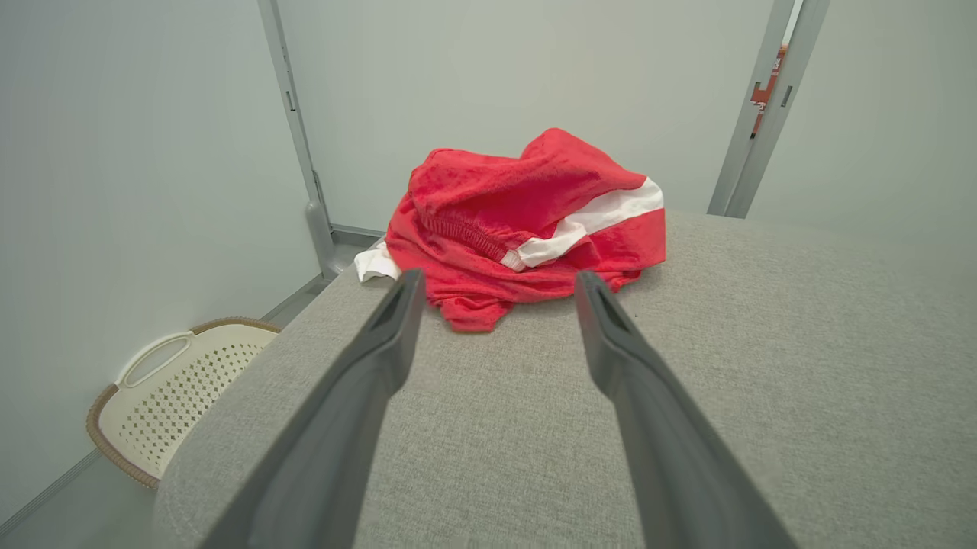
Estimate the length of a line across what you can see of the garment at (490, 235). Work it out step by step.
Physical size ≈ 29.9 cm
Edge pixels: (354, 260), (663, 204)
Size in the image = √((663 - 354)² + (260 - 204)²) = 314 px
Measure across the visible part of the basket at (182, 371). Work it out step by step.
Physical size ≈ 24.2 cm
Edge pixels: (111, 461), (225, 318)
Size in the image = √((225 - 111)² + (461 - 318)²) = 183 px
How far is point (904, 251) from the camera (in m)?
0.400
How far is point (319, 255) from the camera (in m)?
0.814
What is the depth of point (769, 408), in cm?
23.5
